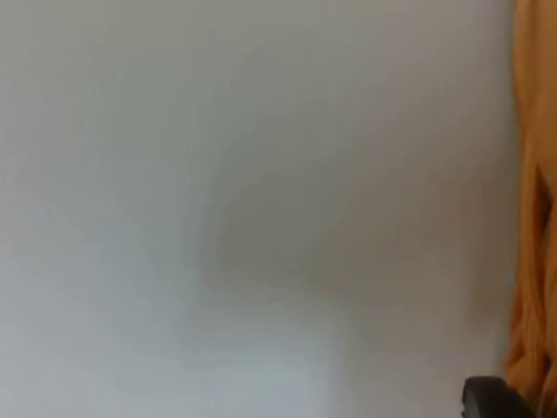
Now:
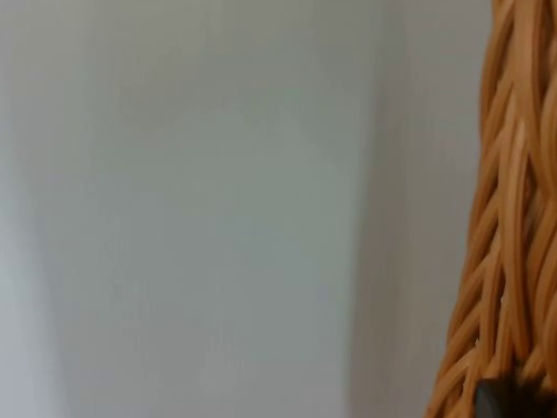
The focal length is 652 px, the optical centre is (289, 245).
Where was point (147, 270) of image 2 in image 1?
[109, 169]
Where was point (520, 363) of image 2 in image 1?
moved
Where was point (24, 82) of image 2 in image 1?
out of view
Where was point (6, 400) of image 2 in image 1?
out of view
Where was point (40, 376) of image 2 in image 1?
out of view
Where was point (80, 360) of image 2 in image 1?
out of view
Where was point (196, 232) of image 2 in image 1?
[211, 140]
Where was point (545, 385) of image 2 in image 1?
moved
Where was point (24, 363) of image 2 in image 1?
out of view
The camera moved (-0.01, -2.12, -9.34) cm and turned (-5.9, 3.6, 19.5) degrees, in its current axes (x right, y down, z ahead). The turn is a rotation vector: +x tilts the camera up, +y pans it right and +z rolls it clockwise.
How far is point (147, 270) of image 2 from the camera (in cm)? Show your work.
Same point in image 1: (109, 169)
Lens distortion: small
With the camera's turn undone = (109, 169) rotated by (5.9, -3.6, -19.5) degrees = (35, 173)
Shift in x = 35 - 147 = -112 px
Pixels from centre = 35 - 289 = -254 px
Depth = (focal length * move right - pixels from centre * move ahead) / shift = (652 * (-0.01) - (-254) * (-9.34)) / (-112) = (-6.52 - 2372.36) / (-112) = -2378.88 / (-112) = 21.2 cm
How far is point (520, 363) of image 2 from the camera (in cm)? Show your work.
Same point in image 1: it moved, so can't triangulate
Depth ≈ 13.4 cm
